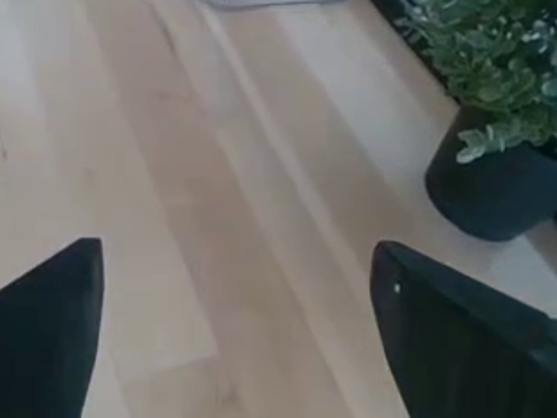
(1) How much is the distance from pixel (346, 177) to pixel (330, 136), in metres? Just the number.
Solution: 0.034
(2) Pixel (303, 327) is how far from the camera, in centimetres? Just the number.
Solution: 29.1
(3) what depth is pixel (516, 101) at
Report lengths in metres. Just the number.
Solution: 0.260
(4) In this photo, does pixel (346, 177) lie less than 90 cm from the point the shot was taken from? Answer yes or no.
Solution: yes
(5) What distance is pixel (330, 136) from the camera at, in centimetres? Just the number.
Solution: 38.3
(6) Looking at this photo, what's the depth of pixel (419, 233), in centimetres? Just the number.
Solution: 35.5
